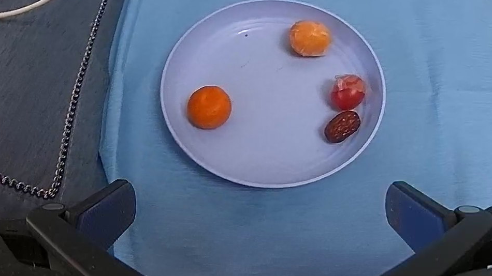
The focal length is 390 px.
Query: Held up as a printed transparency and seen from its reverse side, which side of the orange fruit seen at x=210, y=103 would the red fruit seen at x=347, y=94 be on, left or right?
Result: Left.
Query: To centre the blue cloth seen at x=482, y=127, which direction would be productive to pan, right or left?
Result: Right.
Query: On the horizontal interval spanning the centers of the orange fruit seen at x=210, y=103 and the red fruit seen at x=347, y=94, which end, left or right, is the orange fruit seen at x=210, y=103 at?
Result: Left.
